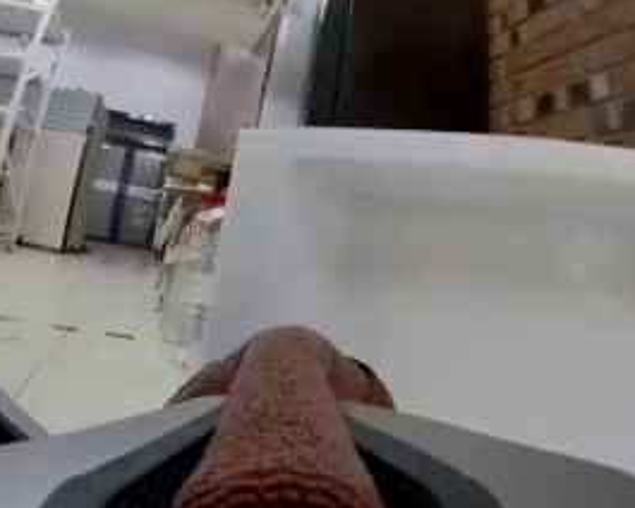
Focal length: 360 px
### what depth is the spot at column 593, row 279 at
about 0.165 metres

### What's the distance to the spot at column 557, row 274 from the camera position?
about 0.171 metres

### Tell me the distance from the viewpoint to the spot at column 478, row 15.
about 0.709 metres

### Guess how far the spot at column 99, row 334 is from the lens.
about 1.052 metres

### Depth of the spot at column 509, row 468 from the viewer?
about 0.067 metres

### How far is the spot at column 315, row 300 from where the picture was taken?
about 0.192 metres

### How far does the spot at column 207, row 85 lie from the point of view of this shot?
about 4.206 metres

